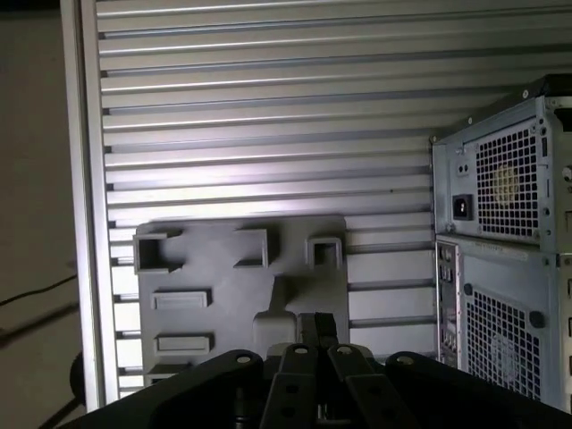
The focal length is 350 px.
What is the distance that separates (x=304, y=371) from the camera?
10.0 centimetres

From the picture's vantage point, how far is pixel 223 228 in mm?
365

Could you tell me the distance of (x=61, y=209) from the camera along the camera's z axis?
1180 millimetres

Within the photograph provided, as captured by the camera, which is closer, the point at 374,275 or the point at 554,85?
the point at 554,85

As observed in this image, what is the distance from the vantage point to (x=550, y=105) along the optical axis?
200mm

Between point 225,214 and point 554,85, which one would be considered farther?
point 225,214

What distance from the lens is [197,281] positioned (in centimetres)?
36.5

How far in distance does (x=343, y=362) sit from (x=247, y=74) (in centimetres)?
32.9

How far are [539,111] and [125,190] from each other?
362mm

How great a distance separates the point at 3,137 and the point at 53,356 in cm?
76.3

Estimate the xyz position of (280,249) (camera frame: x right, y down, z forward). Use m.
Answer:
(-0.007, 0.032, 0.365)

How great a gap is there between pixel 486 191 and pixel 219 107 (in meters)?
0.27

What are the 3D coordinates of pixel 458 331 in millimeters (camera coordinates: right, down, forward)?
(154, 101, 315)

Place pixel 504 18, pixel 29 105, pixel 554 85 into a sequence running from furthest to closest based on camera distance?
1. pixel 29 105
2. pixel 504 18
3. pixel 554 85

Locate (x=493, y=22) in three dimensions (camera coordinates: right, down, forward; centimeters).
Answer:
(21.4, -20.2, 36.0)

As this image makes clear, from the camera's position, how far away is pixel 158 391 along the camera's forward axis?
8.7 centimetres

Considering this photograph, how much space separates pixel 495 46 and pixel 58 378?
1.49 metres

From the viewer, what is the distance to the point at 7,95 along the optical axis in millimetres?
1174

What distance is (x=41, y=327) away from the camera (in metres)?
1.19

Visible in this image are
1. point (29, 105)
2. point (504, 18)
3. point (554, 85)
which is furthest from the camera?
point (29, 105)

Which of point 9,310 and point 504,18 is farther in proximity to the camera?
point 9,310

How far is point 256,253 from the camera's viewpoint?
364 millimetres

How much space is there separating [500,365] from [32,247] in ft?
4.54
